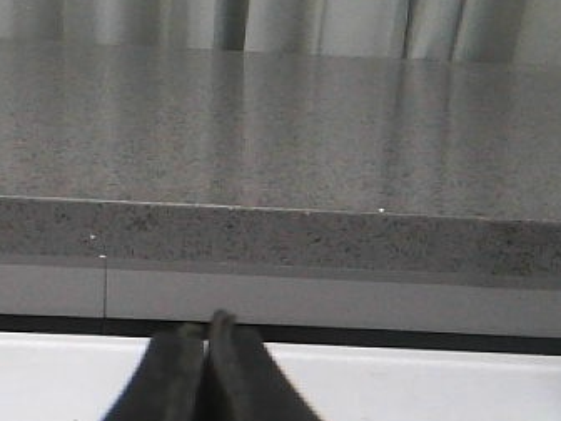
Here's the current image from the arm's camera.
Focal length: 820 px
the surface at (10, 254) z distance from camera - 0.519 metres
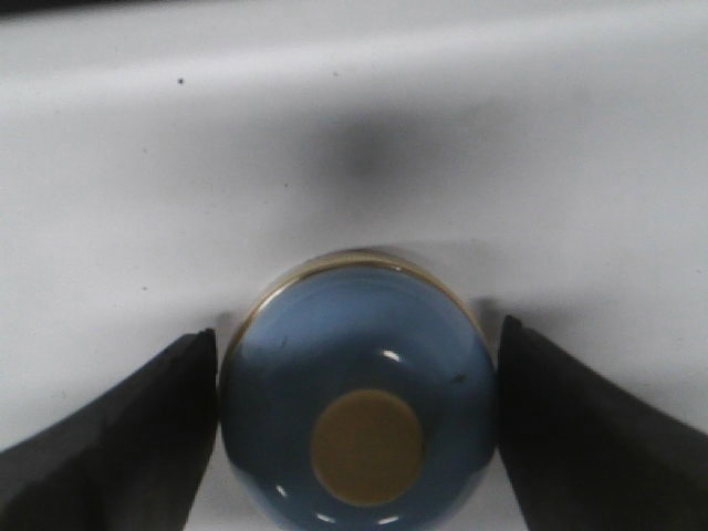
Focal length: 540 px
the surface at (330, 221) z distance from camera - 0.139 metres
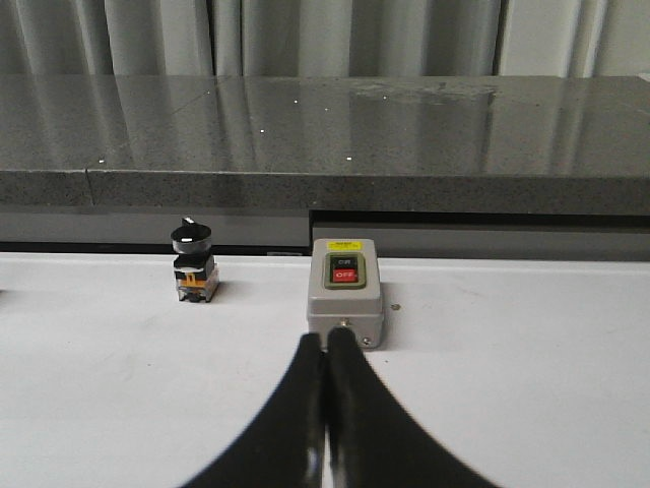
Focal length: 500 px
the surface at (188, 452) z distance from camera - 0.314 metres
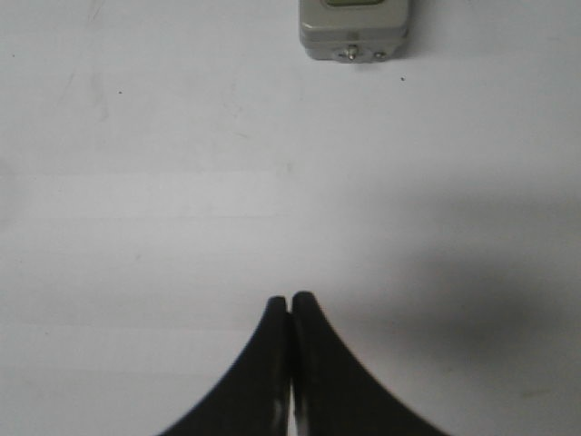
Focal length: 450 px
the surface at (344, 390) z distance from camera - 0.072 metres
